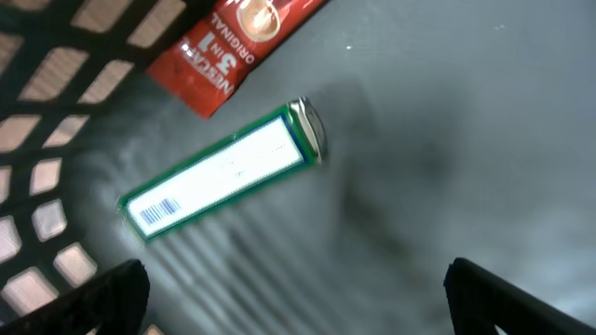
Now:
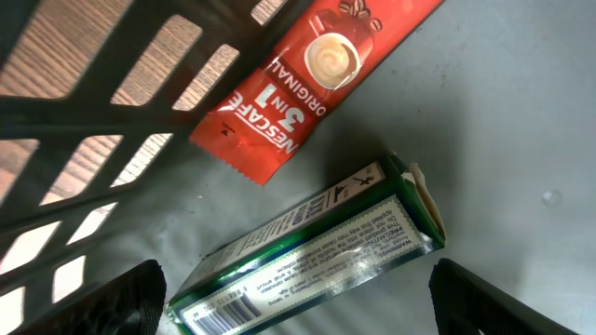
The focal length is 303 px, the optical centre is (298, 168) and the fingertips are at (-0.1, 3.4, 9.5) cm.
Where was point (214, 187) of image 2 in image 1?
[169, 119]
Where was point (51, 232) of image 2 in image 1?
[32, 125]
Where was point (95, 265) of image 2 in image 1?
[69, 172]
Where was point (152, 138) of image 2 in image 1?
[114, 63]
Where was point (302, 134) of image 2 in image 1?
[235, 78]
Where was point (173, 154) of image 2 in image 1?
[133, 85]
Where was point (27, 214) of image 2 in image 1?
[11, 101]
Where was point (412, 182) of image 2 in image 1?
[296, 110]
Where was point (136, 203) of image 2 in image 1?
[104, 123]
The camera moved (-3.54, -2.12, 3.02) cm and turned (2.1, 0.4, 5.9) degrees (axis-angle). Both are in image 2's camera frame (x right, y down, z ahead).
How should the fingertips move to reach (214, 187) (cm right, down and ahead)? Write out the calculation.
Same point in image 1: (169, 119)
Lens distortion: small
Corrected for the turn = (169, 119) rotated by (-2.1, -0.4, -5.9) degrees = (163, 144)
Disparity in x = 163 − 214 = -51 px
Pixels from centre = 163 − 298 = -135 px
Depth = (focal length × move right − pixels from centre × move ahead) / disparity = (303 × (-3.54) − (-135) × 3.02) / (-51) = (-1072.62 − (-407.7)) / (-51) = -664.92 / (-51) = 13.0 cm
Right of the camera = (x − centre x) × depth / focal length = (214 − 298) × 13.0 / 303 = -3.6 cm
Down from the camera = (y − centre y) × depth / focal length = (187 − 168) × 13.0 / 303 = 0.8 cm
Offset = (right, down, depth) − fingertips = (-3.6, 0.8, 13.0) − (-0.1, 3.4, 9.5) = (-3.5, -2.6, 3.5) cm
Between the fingers? no
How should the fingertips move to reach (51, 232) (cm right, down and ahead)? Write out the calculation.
Same point in image 1: (32, 125)
Lens distortion: small
Corrected for the turn = (32, 125) rotated by (-2.1, -0.4, -5.9) degrees = (27, 164)
Disparity in y = 164 − 232 = -68 px
Pixels from centre = 164 − 168 = -4 px
Depth = (focal length × move down − pixels from centre × move ahead) / disparity = (303 × (-2.12) − (-4) × 3.02) / (-68) = (-642.36 − (-12.08)) / (-68) = -630.28 / (-68) = 9.3 cm
Right of the camera = (x − centre x) × depth / focal length = (51 − 298) × 9.3 / 303 = -7.6 cm
Down from the camera = (y − centre y) × depth / focal length = (232 − 168) × 9.3 / 303 = 2.0 cm
Offset = (right, down, depth) − fingertips = (-7.6, 2.0, 9.3) − (-0.1, 3.4, 9.5) = (-7.5, -1.4, -0.2) cm
Between the fingers? no
